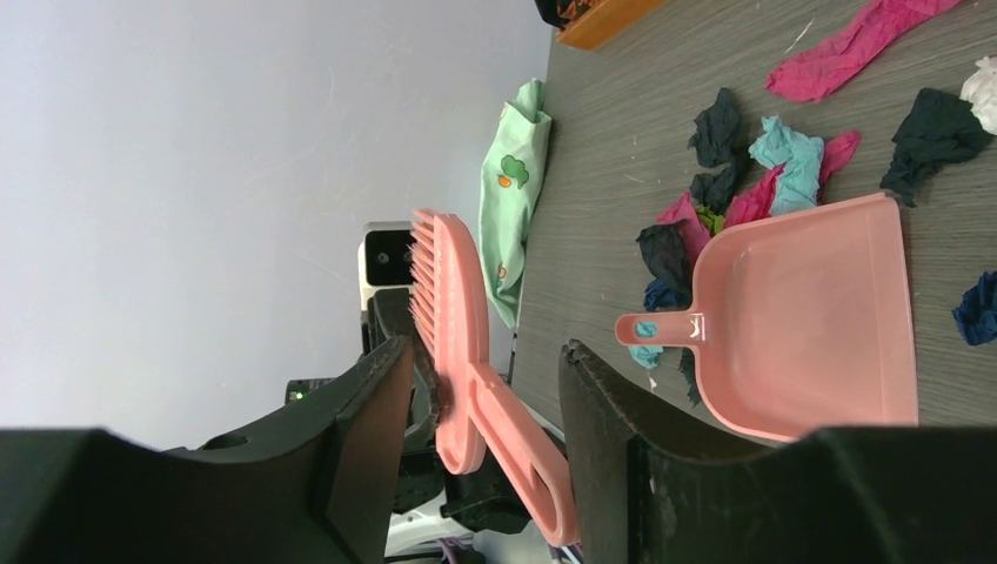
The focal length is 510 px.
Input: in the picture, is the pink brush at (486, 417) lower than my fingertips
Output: Yes.
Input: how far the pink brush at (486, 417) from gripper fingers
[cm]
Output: I estimate 4 cm.
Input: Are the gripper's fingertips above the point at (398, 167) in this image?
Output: No.
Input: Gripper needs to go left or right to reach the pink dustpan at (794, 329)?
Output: I'm going with right.
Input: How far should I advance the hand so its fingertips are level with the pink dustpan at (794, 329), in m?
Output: It's 0.11 m.
